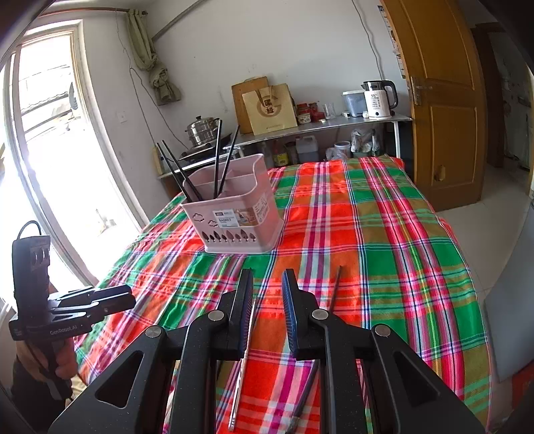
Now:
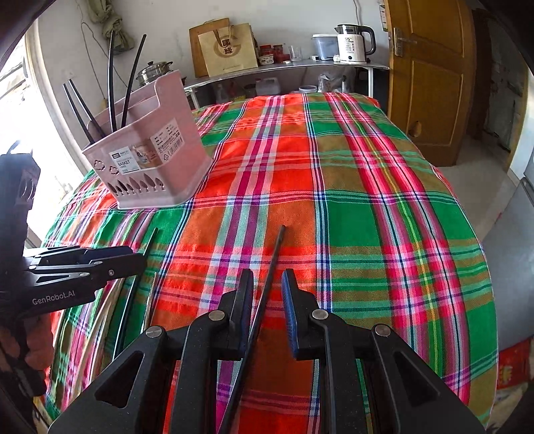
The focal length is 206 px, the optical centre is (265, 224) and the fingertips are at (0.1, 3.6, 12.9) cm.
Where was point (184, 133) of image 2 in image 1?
[269, 202]
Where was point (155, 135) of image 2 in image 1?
[255, 205]
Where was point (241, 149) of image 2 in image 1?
[304, 214]
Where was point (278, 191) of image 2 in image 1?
[335, 245]
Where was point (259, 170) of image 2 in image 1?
[321, 230]
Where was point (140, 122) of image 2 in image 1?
[247, 195]
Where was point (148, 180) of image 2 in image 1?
[242, 234]
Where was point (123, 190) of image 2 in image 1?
[216, 238]
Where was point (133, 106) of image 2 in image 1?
[230, 178]
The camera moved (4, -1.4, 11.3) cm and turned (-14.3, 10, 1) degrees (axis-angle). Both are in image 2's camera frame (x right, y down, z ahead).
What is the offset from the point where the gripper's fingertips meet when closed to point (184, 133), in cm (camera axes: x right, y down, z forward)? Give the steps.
Same point in image 1: (269, 202)
Lens distortion: too large to triangulate
Depth ≈ 20.6 cm
Right of the camera ≈ -9.3 cm
Down from the camera ≈ -10.4 cm
From the fingertips = (right, down, depth) - fingertips = (-9.3, -10.4, 20.6) - (0.1, 3.6, 12.9) = (-9.4, -14.0, 7.7) cm
Would closing now pinch that exact spot? no
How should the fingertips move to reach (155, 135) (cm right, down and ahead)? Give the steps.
Same point in image 1: (255, 205)
Lens distortion: too large to triangulate
Depth ≈ 16.4 cm
Right of the camera ≈ -10.6 cm
Down from the camera ≈ -8.6 cm
From the fingertips = (right, down, depth) - fingertips = (-10.6, -8.6, 16.4) - (0.1, 3.6, 12.9) = (-10.7, -12.2, 3.5) cm
Would closing now pinch that exact spot? no
